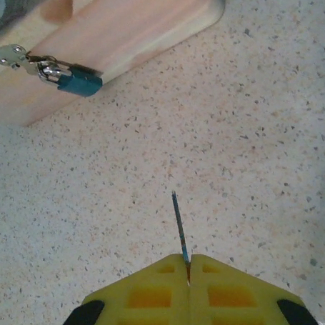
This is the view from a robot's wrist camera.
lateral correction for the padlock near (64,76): left
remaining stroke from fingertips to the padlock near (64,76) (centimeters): 13.8
